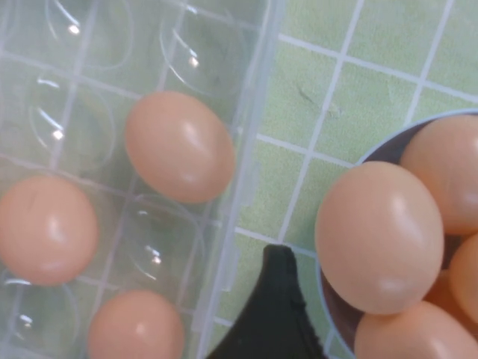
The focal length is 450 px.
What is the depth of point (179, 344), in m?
0.202
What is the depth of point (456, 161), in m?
0.160
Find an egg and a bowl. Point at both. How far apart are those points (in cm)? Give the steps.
Egg: at (180, 149), depth ≈ 18.0 cm
Bowl: at (344, 318), depth ≈ 19.3 cm
Difference across the image ≈ 9.8 cm
Depth difference = 19.3 - 18.0 = 1.3 cm
Total distance = √(difference across the image² + depth difference²) = √(9.8² + 1.3²) = 9.9 cm
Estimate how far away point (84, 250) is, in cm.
19.6
